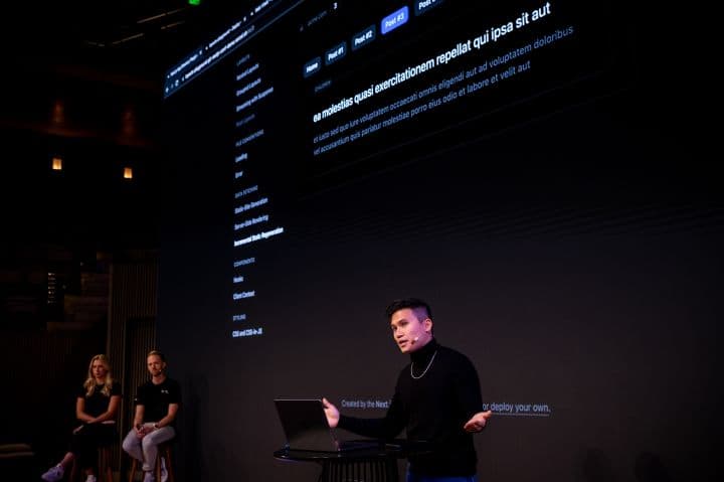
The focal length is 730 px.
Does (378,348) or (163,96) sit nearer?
(378,348)

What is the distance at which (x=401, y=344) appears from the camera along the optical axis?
124 inches

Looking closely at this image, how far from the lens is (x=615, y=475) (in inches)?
128

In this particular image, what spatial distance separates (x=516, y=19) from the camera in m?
3.78

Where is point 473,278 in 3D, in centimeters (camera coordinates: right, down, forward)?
(61, 20, 402)

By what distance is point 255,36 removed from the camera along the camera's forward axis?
5.96 metres

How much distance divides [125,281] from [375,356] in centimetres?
577

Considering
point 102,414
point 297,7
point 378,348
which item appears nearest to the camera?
point 378,348

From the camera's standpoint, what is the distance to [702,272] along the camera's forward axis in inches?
119

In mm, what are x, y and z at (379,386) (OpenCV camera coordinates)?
(109, 904, 4527)

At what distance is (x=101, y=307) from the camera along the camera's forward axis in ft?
38.4

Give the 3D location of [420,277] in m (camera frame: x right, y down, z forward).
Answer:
(0.35, 0.21, 4.32)

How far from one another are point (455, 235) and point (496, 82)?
0.88m

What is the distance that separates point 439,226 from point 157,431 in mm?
3295

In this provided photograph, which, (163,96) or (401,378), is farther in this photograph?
(163,96)

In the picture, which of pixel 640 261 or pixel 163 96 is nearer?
pixel 640 261

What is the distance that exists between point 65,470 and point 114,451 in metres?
1.99

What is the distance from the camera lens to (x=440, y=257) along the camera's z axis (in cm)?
421

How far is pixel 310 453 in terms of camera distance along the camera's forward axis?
280cm

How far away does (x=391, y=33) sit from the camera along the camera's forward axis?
14.9 feet

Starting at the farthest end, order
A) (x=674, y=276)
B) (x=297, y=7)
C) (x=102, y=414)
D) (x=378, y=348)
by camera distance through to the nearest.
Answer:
(x=102, y=414), (x=297, y=7), (x=378, y=348), (x=674, y=276)

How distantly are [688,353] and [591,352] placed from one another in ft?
1.52

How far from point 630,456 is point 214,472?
3.85 meters
